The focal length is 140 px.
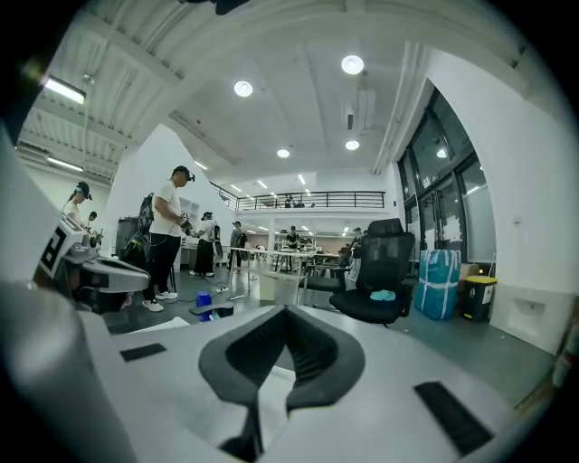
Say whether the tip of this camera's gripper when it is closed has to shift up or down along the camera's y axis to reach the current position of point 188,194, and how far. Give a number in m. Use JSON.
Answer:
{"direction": "up", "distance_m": 1.133}

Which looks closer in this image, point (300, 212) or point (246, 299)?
point (246, 299)

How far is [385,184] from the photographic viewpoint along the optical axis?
4622 millimetres

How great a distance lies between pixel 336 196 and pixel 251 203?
4.10m

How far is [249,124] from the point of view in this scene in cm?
394.0

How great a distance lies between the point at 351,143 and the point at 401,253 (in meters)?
4.51

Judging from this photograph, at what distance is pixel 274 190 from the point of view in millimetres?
6866

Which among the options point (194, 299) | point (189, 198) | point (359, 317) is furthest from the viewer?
point (189, 198)

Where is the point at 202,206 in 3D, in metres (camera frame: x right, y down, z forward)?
(-2.467, -0.852, 3.459)

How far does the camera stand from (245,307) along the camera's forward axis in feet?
5.11

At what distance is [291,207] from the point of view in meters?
5.93

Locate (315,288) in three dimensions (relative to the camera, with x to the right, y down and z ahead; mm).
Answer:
(263, 522, 1328)

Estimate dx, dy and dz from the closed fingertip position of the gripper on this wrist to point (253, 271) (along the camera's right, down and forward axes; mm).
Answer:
(-510, 459, 1821)

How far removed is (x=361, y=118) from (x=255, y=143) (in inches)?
156.23

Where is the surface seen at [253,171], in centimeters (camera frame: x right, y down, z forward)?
(-173.3, -318.6, 619.7)

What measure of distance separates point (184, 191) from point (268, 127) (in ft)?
11.73

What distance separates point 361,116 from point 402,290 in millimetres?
4771

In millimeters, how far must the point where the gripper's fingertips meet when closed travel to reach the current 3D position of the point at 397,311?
938

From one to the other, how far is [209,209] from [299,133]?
4.13 metres

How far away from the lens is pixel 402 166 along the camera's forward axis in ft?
12.18

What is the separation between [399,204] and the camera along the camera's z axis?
148.47 inches

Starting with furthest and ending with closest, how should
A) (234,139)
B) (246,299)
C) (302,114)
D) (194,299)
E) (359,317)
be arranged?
(234,139) > (302,114) > (246,299) > (194,299) > (359,317)

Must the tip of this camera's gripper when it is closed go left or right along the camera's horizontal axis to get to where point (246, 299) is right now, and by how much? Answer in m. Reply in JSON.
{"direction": "left", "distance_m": 0.605}

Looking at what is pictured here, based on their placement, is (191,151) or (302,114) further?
(191,151)

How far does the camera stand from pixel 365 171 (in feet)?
16.68

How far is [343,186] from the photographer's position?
17.497ft

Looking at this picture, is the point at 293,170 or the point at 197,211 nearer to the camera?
the point at 197,211
